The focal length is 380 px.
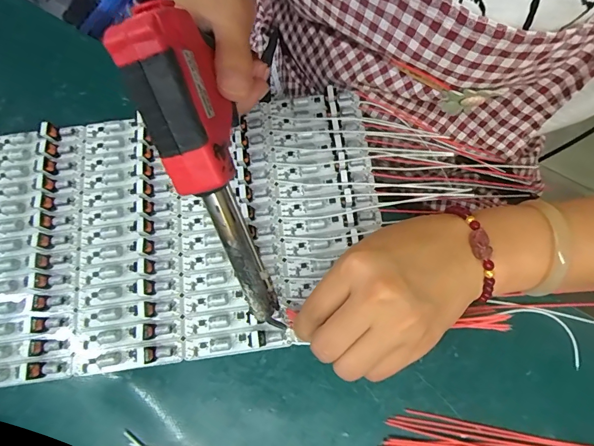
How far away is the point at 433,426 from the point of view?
24.3 centimetres

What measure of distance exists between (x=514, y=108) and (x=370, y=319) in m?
0.19

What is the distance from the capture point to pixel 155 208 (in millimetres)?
297

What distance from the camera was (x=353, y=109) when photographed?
31.0 cm

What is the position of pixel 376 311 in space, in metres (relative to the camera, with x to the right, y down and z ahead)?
(0.042, 0.046, 0.194)

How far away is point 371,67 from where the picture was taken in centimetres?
28.2

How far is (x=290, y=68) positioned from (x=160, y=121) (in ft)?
0.79

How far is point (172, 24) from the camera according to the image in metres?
0.18

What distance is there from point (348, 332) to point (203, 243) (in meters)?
0.14

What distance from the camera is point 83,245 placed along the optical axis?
0.30 metres

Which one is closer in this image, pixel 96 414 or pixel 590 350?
pixel 590 350

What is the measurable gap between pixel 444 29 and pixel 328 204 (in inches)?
5.46

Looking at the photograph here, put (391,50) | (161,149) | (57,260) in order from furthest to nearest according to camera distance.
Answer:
(57,260)
(391,50)
(161,149)

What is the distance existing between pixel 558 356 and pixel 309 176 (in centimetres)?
21.6

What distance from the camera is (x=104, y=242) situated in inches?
11.63

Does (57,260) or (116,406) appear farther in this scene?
(57,260)

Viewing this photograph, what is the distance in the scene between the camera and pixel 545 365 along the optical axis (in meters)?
0.24

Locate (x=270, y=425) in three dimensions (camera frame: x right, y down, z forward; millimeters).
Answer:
(-17, 134, 254)

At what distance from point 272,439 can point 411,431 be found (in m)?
0.09

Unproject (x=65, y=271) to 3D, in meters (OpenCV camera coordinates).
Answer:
(-0.167, 0.035, 0.292)

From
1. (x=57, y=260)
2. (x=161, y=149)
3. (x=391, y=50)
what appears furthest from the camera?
(x=57, y=260)

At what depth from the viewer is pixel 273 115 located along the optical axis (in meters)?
0.32
